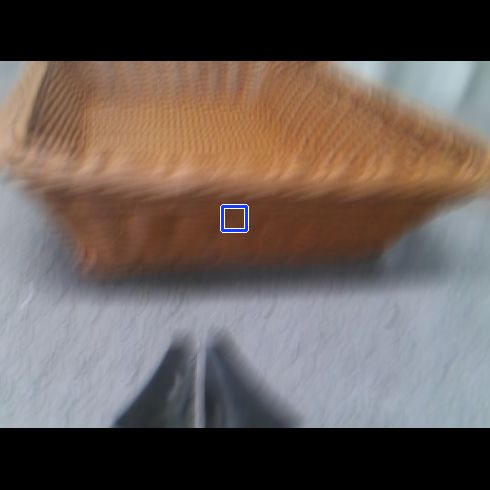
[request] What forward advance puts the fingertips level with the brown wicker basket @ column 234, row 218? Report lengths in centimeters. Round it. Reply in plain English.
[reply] 10 cm from the fingertips.
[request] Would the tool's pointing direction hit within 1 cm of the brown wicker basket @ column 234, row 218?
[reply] No
